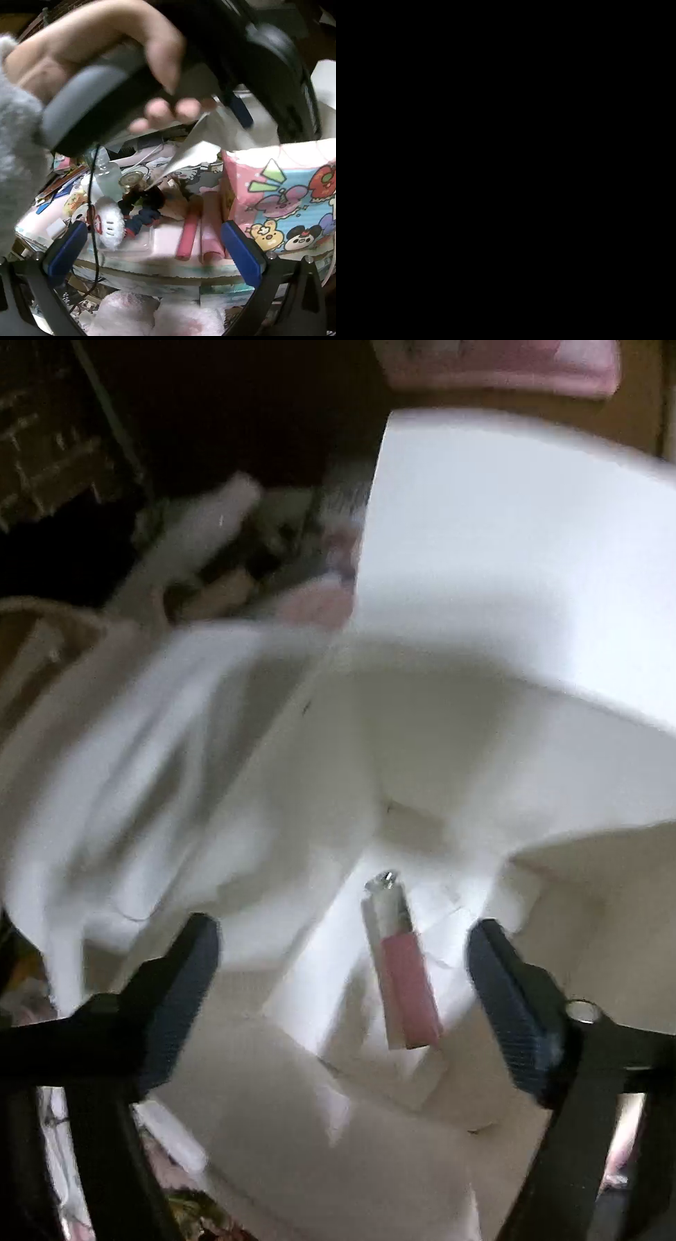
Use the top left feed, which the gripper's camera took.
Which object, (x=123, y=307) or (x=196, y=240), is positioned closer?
(x=196, y=240)

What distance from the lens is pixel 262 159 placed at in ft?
0.280

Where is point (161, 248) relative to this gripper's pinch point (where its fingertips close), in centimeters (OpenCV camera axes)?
(0.3, 6.1, 5.8)

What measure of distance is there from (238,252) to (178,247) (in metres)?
0.103

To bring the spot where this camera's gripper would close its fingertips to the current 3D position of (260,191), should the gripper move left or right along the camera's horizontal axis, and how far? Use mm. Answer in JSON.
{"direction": "right", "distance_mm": 71}

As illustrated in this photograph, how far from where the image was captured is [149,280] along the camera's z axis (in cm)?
15.1

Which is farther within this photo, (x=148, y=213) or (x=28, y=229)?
(x=28, y=229)

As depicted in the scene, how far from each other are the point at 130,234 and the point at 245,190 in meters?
0.135

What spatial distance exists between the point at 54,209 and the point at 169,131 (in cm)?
37.6

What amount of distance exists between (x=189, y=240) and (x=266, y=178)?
0.126 m

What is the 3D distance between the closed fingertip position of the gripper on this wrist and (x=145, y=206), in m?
0.064

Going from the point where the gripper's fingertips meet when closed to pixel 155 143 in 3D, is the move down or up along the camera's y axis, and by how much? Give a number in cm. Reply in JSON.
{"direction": "up", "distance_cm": 10.6}

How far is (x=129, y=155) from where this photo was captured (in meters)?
0.391

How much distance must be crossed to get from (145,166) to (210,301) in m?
0.321

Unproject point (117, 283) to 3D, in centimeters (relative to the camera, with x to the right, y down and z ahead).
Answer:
(-9.1, 21.7, 22.9)

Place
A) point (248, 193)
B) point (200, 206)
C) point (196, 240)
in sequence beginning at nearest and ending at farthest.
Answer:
point (248, 193) < point (196, 240) < point (200, 206)

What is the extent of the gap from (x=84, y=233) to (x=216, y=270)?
14.3 centimetres

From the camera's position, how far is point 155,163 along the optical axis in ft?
1.250

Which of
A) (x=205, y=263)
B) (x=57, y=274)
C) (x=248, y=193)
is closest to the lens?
(x=57, y=274)

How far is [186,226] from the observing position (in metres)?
0.199

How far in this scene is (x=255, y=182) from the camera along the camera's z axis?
90mm

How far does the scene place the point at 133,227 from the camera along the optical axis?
173mm

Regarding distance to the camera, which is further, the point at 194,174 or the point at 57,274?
the point at 194,174

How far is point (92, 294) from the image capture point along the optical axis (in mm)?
541

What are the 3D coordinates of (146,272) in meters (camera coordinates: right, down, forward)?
(-0.023, 0.123, 0.157)

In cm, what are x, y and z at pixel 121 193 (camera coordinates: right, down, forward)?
(-8.3, 4.5, 27.0)

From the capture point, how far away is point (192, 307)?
22.1cm
